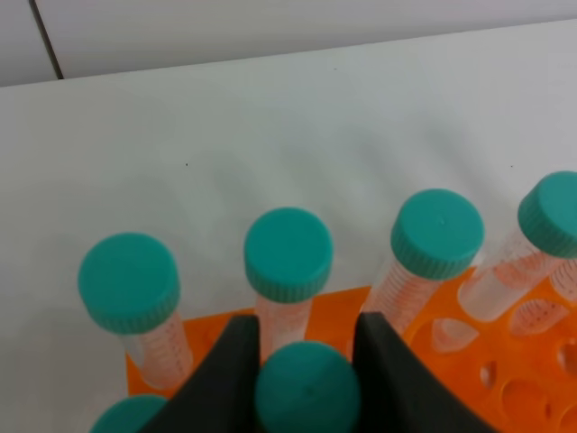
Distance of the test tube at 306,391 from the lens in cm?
9.9 centimeters
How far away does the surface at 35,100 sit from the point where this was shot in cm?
28.4 centimeters
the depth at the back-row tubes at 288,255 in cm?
11.7 centimeters
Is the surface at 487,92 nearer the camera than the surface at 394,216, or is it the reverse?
The surface at 394,216
